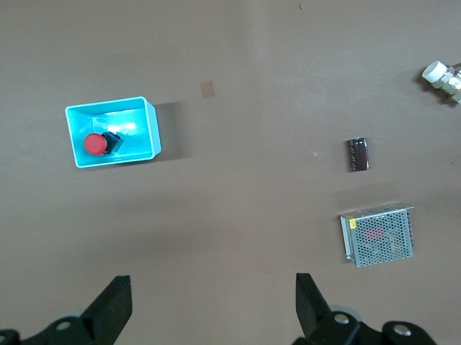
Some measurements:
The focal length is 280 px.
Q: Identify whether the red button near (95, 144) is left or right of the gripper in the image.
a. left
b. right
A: a
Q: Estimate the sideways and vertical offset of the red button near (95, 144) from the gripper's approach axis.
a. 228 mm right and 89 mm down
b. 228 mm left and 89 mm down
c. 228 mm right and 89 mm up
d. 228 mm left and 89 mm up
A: d
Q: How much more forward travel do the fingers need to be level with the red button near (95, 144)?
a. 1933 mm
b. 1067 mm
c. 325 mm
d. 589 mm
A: c
